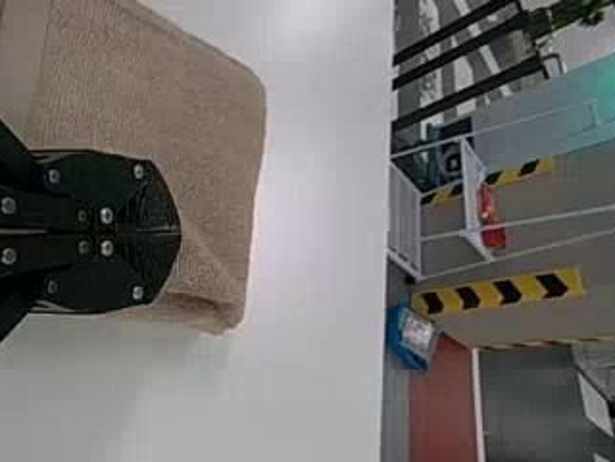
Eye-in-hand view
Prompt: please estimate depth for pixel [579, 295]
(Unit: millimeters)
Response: 1735

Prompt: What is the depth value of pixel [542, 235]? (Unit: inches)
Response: 74

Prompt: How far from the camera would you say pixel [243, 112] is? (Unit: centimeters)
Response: 26

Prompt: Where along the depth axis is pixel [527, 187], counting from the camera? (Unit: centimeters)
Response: 206

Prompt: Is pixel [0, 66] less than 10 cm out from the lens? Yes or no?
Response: no

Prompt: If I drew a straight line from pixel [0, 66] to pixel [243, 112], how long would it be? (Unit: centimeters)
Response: 12

